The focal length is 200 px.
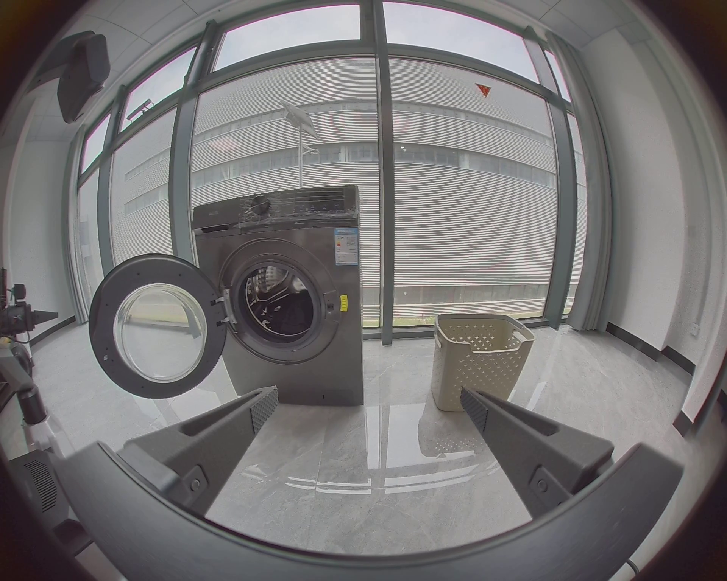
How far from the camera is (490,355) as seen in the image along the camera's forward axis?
594mm

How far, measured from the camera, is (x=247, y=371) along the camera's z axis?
2.284 feet

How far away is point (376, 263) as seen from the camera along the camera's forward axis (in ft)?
4.00

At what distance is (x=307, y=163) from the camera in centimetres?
106.6

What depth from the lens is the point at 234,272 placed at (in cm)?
58.9

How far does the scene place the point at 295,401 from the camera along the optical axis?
0.74m

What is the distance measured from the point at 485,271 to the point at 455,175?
667mm

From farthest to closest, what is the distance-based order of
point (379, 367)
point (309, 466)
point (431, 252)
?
point (431, 252) > point (379, 367) > point (309, 466)

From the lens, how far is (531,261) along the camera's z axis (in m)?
1.22

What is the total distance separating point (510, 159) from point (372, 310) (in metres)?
1.45

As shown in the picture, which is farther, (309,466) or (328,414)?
(328,414)

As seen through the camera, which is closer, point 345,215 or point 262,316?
point 345,215

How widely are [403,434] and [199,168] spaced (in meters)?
2.00

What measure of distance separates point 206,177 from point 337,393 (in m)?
1.62

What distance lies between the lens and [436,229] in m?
1.15

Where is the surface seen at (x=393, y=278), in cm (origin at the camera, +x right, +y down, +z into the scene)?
(16.8, -6.8, 111.8)

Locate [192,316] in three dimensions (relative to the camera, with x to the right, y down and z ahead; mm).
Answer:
(-537, 82, 497)

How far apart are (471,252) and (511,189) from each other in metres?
0.56

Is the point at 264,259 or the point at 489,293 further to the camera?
the point at 489,293

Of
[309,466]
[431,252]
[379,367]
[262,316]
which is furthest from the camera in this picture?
[431,252]

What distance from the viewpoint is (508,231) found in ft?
3.79

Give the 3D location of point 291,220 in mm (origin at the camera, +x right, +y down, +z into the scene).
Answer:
(-211, -205, 535)

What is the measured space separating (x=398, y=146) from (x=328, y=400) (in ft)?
4.50
